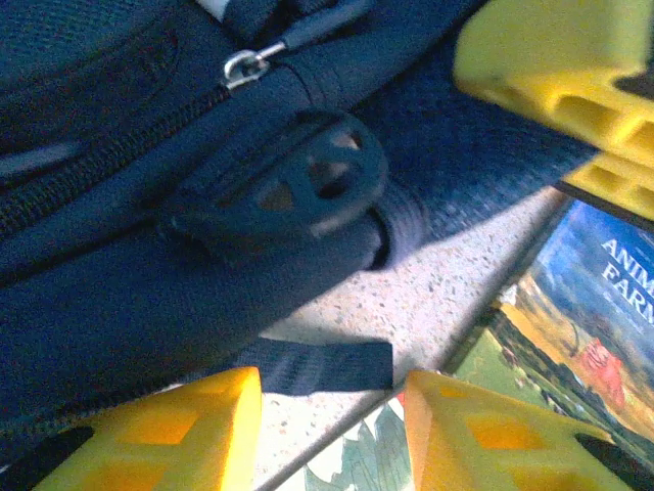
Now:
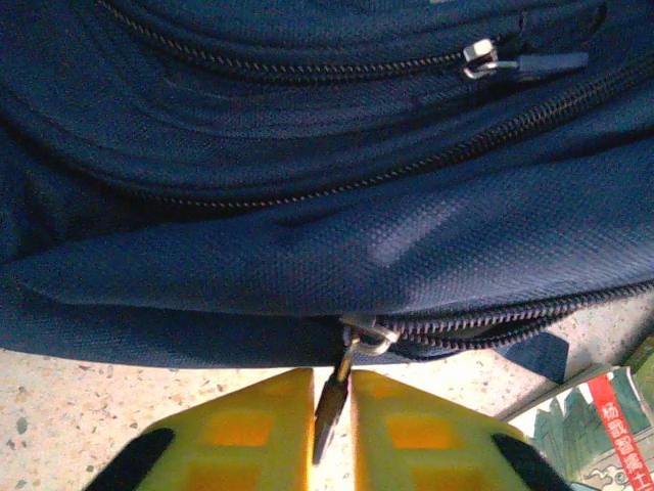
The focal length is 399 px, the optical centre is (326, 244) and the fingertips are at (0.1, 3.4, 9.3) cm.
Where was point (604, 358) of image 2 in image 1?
[431, 359]
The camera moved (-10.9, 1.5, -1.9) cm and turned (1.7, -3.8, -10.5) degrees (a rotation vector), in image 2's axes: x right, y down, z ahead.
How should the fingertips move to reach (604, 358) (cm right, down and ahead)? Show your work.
In image 1: (431, 359)
Lens distortion: small
Without the rotation = (431, 359) rotated by (-1.7, 3.8, 10.5) degrees = (436, 394)
Shift in x = 436 - 604 = -168 px
Pixels from centre = 436 - 326 = 110 px
Depth = (focal length × move right - pixels from centre × move ahead) / shift = (399 × (-10.9) - 110 × (-1.9)) / (-168) = (-4349.1 - (-209)) / (-168) = -4140.1 / (-168) = 24.6 cm
Right of the camera ≈ 17.4 cm
Down from the camera ≈ 7.1 cm
Offset = (right, down, depth) - fingertips = (17.4, 7.1, 24.6) - (0.1, 3.4, 9.3) = (17.3, 3.7, 15.3) cm
Between the fingers? no
